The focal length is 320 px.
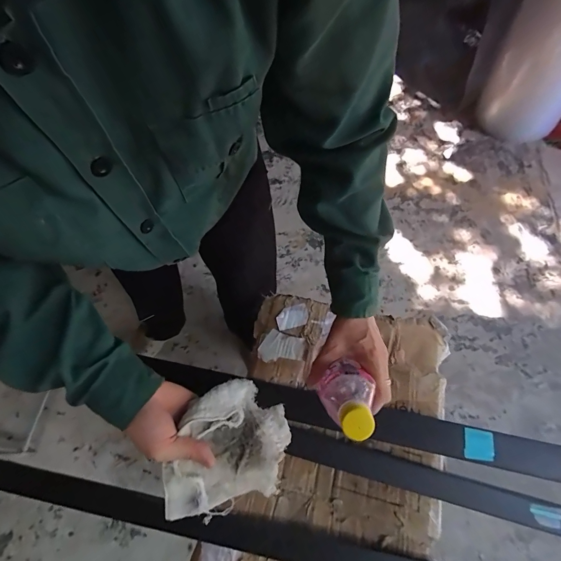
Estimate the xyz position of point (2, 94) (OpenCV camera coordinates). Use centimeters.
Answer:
(-13.9, -9.3, 16.3)

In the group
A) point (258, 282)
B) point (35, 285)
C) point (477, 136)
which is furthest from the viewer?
point (477, 136)

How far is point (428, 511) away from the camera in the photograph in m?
0.47

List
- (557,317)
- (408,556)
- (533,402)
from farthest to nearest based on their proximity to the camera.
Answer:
(557,317)
(533,402)
(408,556)

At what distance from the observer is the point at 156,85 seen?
0.20 m

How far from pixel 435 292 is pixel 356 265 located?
992mm

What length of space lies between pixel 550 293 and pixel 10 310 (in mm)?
1557

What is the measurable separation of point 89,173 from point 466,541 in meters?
1.29

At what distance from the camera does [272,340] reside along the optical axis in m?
0.59

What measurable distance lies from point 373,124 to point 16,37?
0.27m

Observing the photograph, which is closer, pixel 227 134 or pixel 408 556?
pixel 227 134

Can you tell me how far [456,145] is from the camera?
61.76 inches

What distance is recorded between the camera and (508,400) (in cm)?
106.6

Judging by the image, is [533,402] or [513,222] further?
[513,222]

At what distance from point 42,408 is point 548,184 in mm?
2159

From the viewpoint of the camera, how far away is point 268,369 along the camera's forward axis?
1.861 ft

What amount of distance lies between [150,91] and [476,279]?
135.6cm

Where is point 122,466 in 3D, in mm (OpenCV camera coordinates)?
(-518, 609, 1063)

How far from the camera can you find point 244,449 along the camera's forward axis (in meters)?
0.34

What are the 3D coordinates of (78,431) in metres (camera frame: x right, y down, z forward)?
(-0.683, 0.511, 1.097)

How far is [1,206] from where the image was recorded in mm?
209

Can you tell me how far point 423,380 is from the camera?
1.791ft

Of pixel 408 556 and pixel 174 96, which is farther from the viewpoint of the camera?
pixel 408 556
